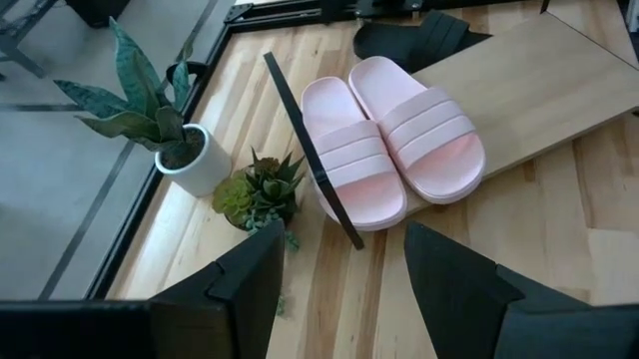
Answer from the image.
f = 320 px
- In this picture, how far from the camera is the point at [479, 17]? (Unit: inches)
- 23.1 inches
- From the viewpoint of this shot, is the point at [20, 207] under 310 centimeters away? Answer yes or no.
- yes
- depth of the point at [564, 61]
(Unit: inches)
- 17.2 inches
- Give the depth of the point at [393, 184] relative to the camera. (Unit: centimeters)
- 37.4 centimeters
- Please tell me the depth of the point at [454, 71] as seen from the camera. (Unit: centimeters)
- 47.8 centimeters
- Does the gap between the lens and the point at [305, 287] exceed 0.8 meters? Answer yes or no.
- no
